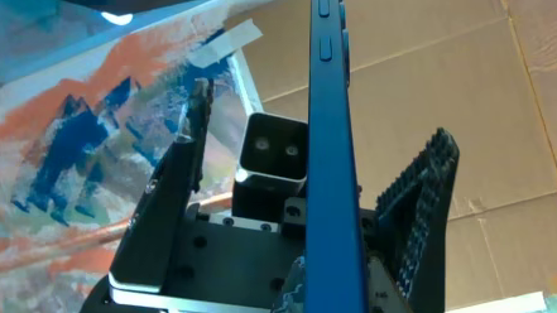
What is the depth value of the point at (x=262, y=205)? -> 9.9 in.
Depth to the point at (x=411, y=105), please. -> 34.1 in.
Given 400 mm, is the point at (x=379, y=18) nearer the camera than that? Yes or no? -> No.
